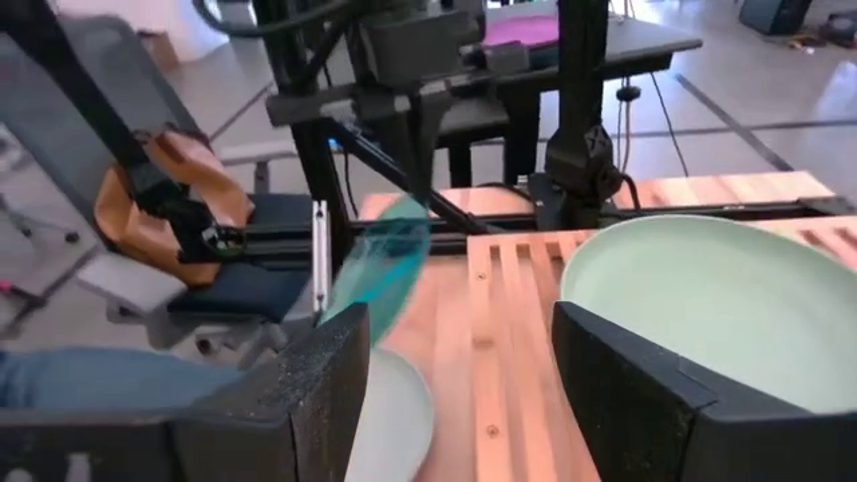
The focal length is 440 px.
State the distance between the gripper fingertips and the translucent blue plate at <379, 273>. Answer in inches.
9.2

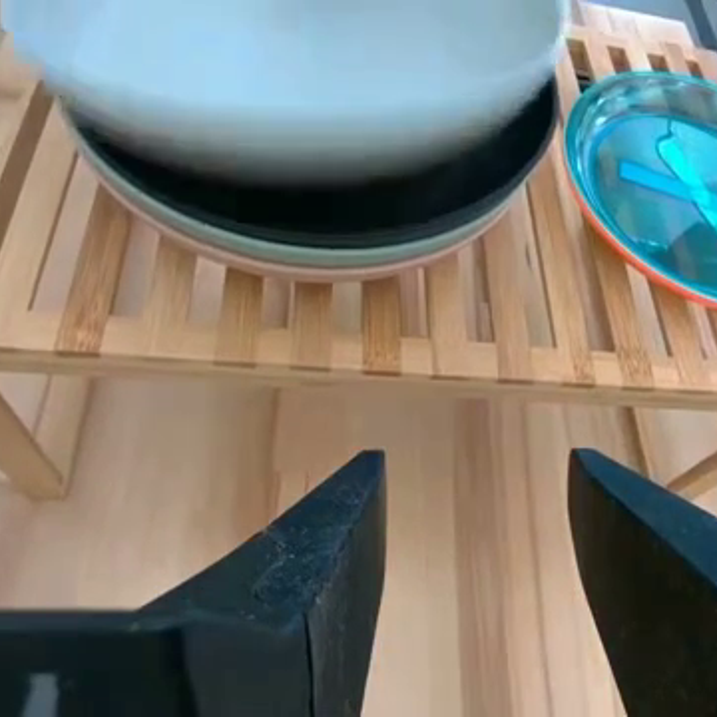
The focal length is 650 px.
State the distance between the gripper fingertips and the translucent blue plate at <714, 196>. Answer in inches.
11.1

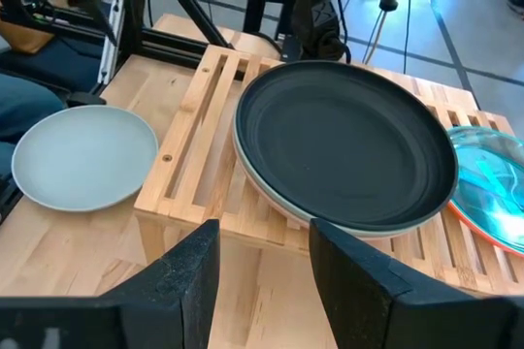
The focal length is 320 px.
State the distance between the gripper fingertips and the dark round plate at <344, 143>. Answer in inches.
8.2

